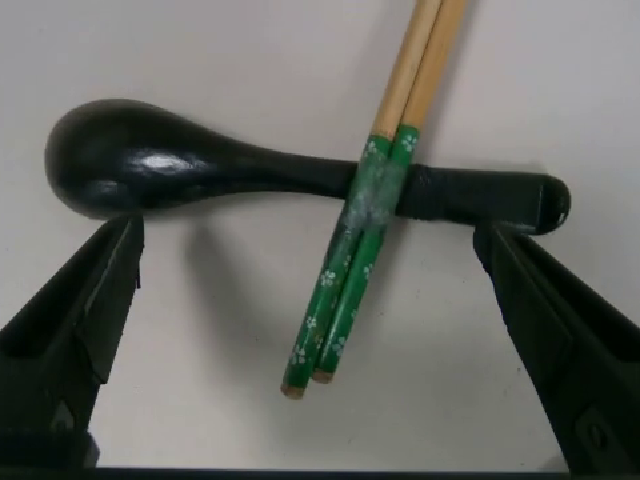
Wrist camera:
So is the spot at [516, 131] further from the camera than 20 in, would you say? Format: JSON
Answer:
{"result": false}
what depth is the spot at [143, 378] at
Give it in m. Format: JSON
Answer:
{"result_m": 0.156}
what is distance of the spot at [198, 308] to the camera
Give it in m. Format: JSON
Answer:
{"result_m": 0.157}
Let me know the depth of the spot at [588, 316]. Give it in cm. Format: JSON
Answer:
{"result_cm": 8.9}
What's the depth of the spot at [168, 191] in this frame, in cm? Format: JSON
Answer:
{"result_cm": 13.4}
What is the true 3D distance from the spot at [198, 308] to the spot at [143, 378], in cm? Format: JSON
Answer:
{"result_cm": 3.3}
